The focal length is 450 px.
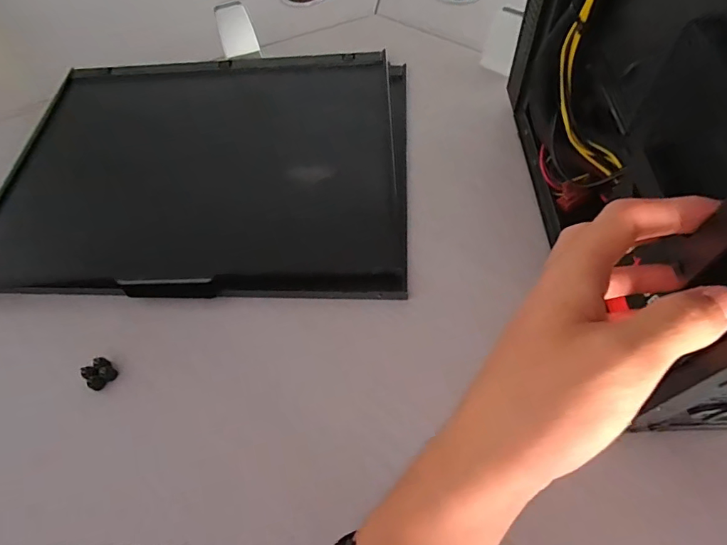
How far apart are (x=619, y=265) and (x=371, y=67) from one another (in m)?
0.368

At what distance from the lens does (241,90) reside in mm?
496

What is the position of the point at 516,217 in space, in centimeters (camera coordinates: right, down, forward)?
(13.0, -4.7, 37.9)

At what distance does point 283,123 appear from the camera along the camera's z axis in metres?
0.456

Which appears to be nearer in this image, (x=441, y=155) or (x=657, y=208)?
(x=657, y=208)

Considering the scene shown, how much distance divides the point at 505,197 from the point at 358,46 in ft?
0.943

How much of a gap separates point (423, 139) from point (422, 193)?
0.073 m

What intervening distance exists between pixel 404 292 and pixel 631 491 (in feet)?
0.636

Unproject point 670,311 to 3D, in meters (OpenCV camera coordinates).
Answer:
(0.107, 0.014, 0.155)

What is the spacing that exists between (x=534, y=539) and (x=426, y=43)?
0.512 metres

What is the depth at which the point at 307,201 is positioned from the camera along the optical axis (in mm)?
402

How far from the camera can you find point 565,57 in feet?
1.048

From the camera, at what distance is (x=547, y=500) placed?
0.886 ft

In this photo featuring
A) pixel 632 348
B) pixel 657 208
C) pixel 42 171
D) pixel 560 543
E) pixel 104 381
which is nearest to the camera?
pixel 632 348

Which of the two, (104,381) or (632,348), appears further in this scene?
(104,381)

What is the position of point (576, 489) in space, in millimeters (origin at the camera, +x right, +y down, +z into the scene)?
(131, 132, 273)

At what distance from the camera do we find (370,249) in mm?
373

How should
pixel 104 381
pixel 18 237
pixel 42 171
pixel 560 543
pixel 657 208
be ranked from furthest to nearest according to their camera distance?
1. pixel 42 171
2. pixel 18 237
3. pixel 104 381
4. pixel 560 543
5. pixel 657 208

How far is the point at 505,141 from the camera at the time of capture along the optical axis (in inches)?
16.89

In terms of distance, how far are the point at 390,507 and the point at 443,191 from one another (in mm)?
291

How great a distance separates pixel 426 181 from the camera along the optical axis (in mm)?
418

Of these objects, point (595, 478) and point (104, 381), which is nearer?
point (595, 478)

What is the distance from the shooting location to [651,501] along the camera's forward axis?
0.267 meters
